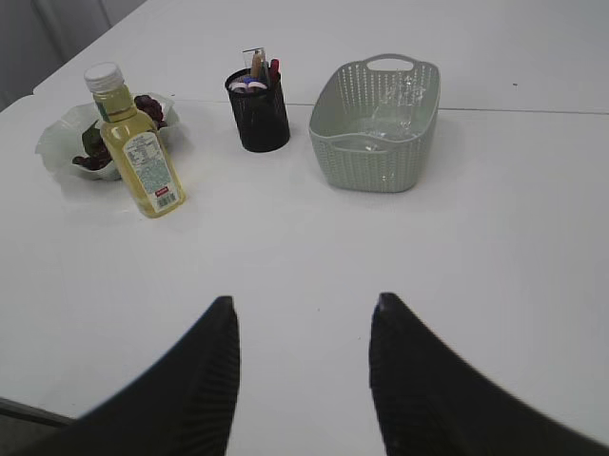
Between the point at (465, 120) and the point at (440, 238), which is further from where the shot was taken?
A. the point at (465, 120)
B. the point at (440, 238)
A. the point at (465, 120)

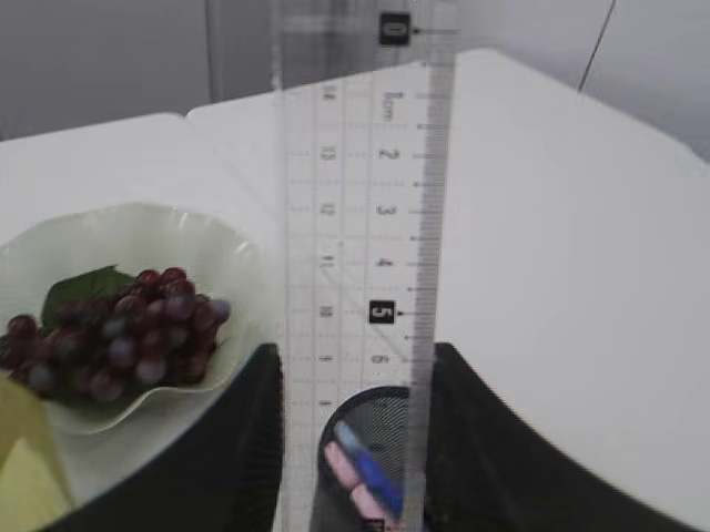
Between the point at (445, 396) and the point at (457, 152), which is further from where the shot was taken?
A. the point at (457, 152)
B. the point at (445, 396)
A. the point at (457, 152)

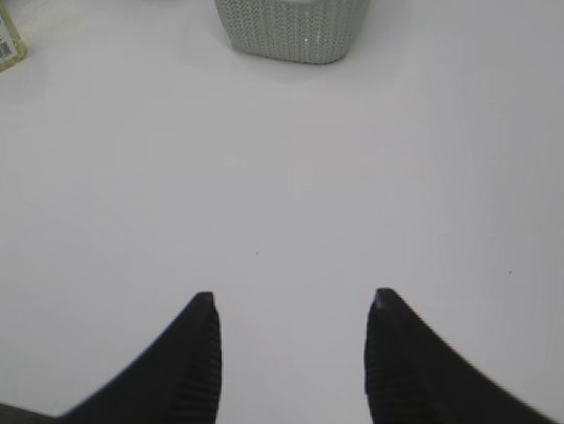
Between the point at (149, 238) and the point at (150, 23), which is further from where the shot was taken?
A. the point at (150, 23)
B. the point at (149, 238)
A. the point at (150, 23)

